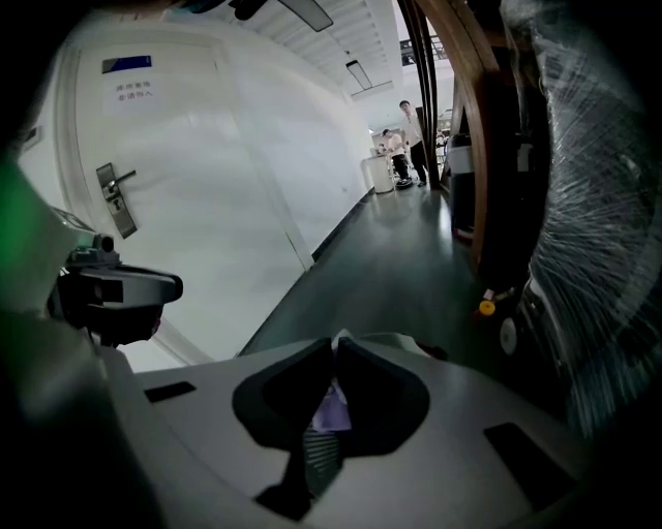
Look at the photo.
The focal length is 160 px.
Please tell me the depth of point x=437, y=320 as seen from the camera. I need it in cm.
The camera is 59.1cm from point x=437, y=320.
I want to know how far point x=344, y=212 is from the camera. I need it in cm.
I'd say 202.1cm.
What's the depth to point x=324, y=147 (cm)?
162.7cm.
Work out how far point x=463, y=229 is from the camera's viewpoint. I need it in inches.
The depth is 36.1in.
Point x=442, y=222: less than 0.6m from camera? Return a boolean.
False
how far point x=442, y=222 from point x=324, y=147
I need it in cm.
Roughly 156.3cm in a straight line.
